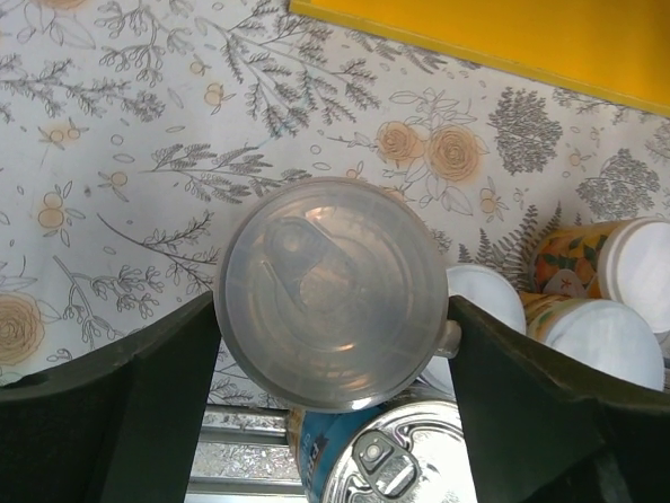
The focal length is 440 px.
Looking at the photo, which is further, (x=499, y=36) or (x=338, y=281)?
(x=499, y=36)

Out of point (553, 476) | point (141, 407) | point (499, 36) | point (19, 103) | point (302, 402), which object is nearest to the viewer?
point (553, 476)

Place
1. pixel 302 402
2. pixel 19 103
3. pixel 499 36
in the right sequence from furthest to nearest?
pixel 499 36
pixel 19 103
pixel 302 402

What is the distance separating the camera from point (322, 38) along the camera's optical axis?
11.09 inches

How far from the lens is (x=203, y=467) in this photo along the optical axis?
0.846ft

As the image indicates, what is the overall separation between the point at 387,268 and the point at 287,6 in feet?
0.739

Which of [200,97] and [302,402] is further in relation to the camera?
[200,97]

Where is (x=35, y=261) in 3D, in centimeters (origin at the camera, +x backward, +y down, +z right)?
(-24.3, 0.5, -16.6)

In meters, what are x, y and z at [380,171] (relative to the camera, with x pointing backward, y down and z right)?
(-0.287, -0.052, 0.030)

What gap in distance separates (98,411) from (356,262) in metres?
0.072

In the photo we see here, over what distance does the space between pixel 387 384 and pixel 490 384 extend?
0.030 meters

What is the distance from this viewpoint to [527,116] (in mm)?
312

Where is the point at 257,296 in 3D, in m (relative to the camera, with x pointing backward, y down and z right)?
(-0.122, 0.012, -0.021)

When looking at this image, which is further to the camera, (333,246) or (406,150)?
(406,150)

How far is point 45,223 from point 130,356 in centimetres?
19.5

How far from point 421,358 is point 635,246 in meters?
0.185

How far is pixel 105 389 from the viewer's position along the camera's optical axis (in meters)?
0.080

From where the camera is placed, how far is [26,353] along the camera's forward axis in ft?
0.789

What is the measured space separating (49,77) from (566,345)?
31.4 centimetres

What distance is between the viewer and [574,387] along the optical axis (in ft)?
0.247

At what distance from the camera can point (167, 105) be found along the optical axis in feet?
0.854

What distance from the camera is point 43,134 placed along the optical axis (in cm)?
24.6

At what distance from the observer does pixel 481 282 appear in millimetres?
225
